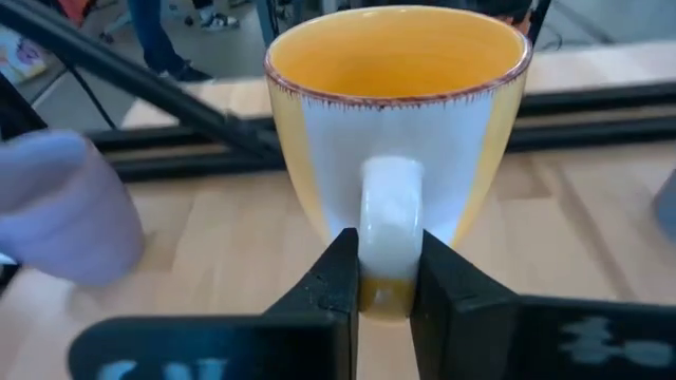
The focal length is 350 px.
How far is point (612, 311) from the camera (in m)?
0.036
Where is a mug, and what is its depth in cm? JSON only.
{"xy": [396, 127], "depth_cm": 8.8}
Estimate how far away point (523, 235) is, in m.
0.273
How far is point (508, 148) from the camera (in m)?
0.333
